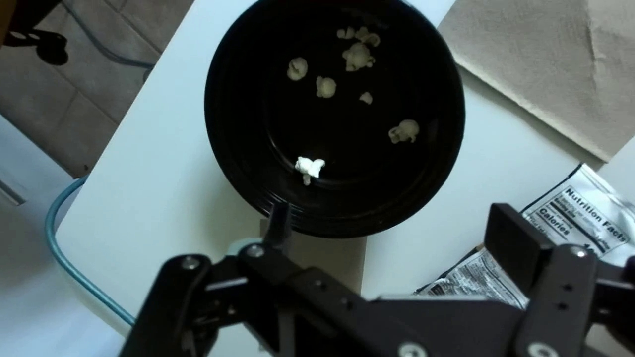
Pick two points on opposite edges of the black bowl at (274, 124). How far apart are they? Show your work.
Actual size ≈ 18.1 cm
Edge pixels: (206, 118), (464, 118)
Size in the image = 464 − 206 = 258 px
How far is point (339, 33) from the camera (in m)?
0.274
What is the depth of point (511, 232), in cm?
13.9
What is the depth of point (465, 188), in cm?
30.4
